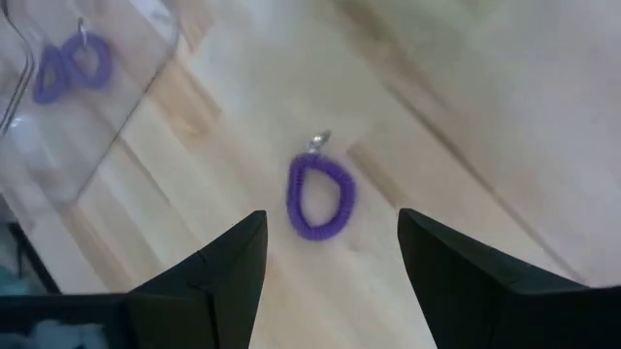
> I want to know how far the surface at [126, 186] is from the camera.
10.6 in
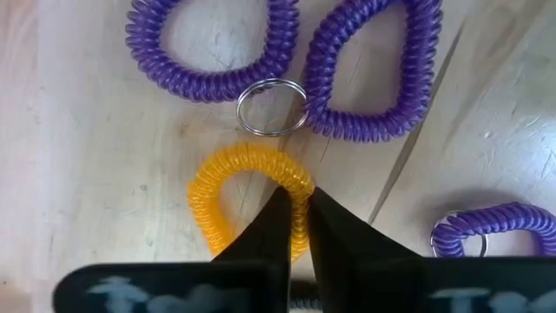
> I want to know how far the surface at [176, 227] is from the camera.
4.5 in
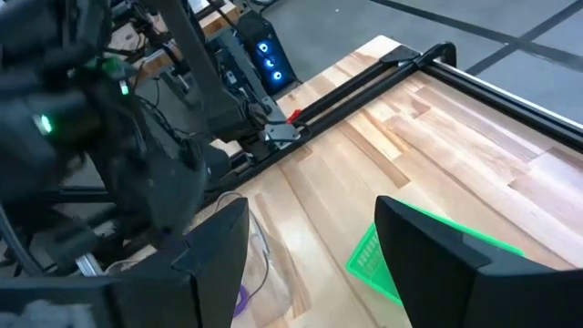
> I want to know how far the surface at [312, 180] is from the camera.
21.2 in
